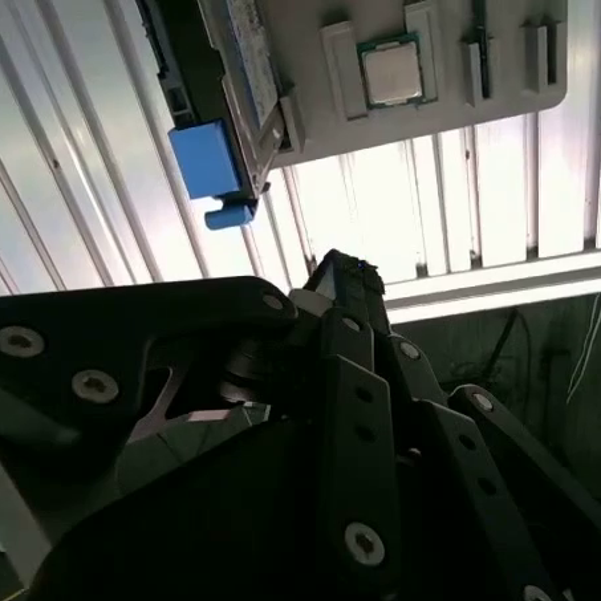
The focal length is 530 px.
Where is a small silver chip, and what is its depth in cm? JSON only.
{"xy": [390, 65], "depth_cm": 30.4}
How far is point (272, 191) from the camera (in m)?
0.37
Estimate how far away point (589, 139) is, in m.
0.34
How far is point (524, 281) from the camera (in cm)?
39.4
